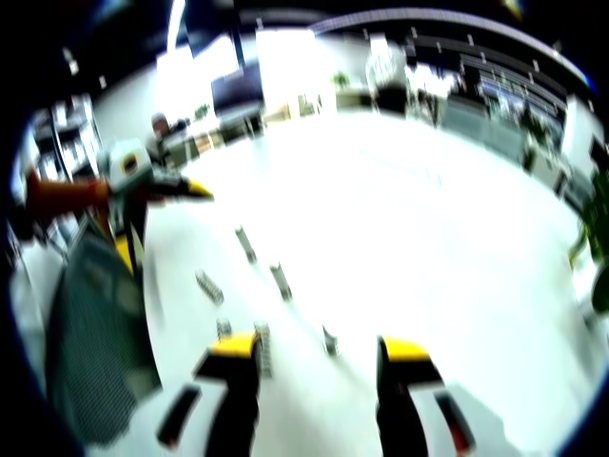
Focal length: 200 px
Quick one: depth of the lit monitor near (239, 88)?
676 millimeters
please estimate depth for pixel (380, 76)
1302 millimeters
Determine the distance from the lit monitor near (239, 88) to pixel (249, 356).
1014 millimeters
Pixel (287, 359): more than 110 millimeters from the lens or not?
yes
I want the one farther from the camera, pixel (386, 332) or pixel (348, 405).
pixel (386, 332)
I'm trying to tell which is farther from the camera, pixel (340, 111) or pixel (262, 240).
pixel (340, 111)
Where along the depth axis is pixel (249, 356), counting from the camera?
82 millimeters
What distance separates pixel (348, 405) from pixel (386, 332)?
83 millimeters
